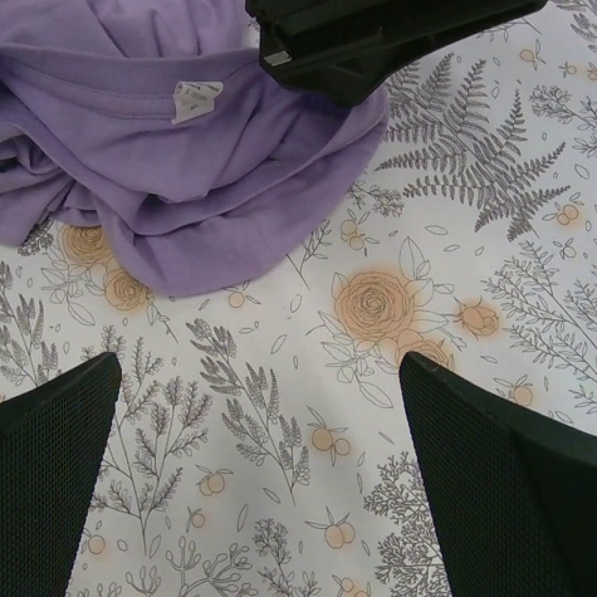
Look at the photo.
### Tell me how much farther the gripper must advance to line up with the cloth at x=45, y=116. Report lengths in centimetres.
14.3 cm

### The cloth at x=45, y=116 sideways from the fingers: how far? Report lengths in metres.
Left 0.106 m

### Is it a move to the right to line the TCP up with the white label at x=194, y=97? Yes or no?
No

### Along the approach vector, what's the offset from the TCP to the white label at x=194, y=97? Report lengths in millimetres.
145 mm

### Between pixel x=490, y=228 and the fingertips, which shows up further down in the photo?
The fingertips

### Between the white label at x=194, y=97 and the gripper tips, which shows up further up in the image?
The white label at x=194, y=97

